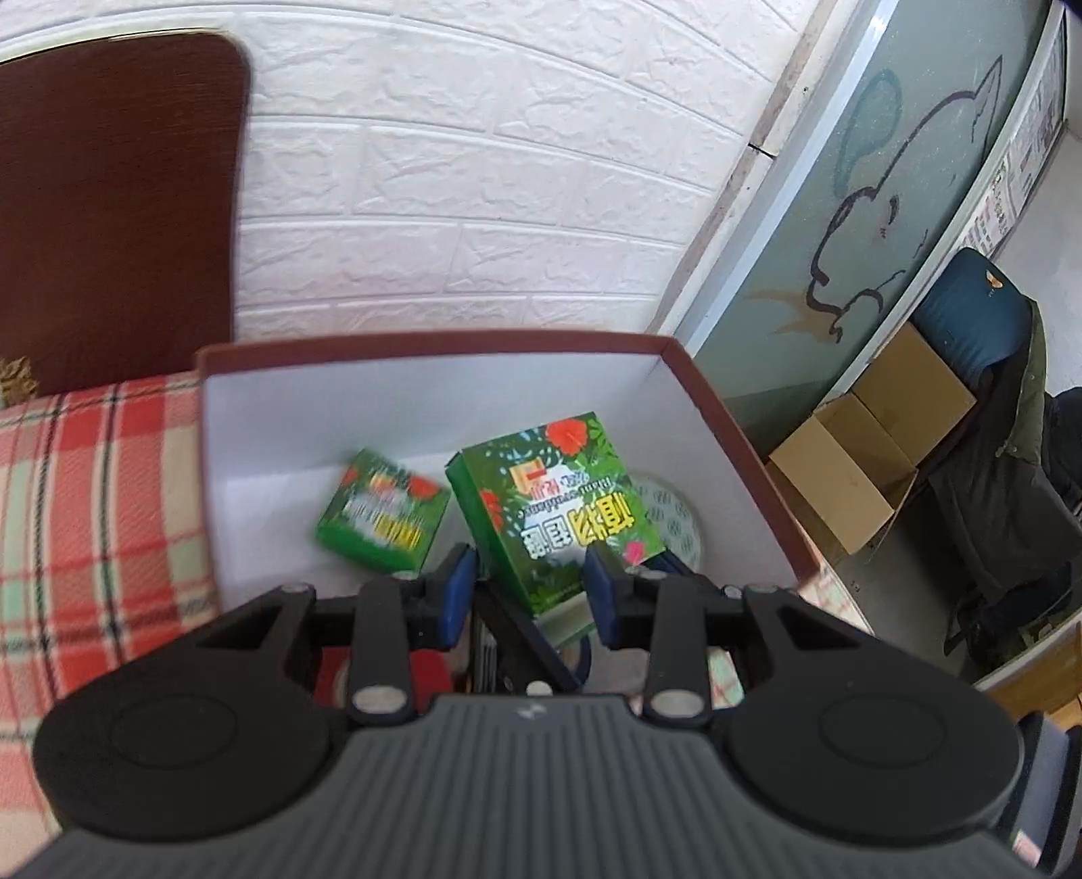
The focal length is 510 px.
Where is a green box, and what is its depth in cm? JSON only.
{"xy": [381, 520], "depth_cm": 26.5}
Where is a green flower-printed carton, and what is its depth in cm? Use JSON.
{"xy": [542, 492], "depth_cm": 16.1}
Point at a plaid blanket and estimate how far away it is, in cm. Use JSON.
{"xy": [103, 548], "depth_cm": 20.5}
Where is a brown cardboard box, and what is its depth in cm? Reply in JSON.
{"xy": [843, 471], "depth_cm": 96.8}
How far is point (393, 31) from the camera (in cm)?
23.6
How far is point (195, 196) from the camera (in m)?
0.233
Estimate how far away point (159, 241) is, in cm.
23.7
